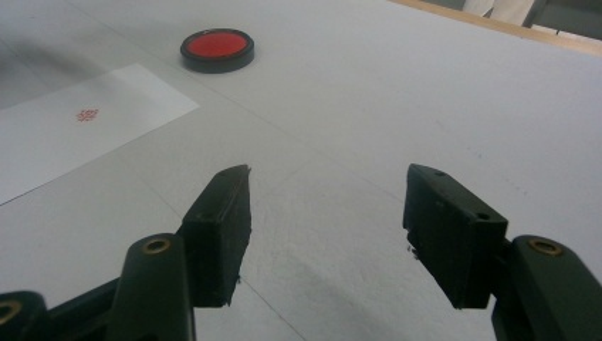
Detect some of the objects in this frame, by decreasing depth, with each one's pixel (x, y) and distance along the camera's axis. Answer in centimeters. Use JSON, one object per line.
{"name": "red ink pad", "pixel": [222, 50], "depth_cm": 28.2}
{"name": "white paper sheet", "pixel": [41, 139], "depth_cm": 21.2}

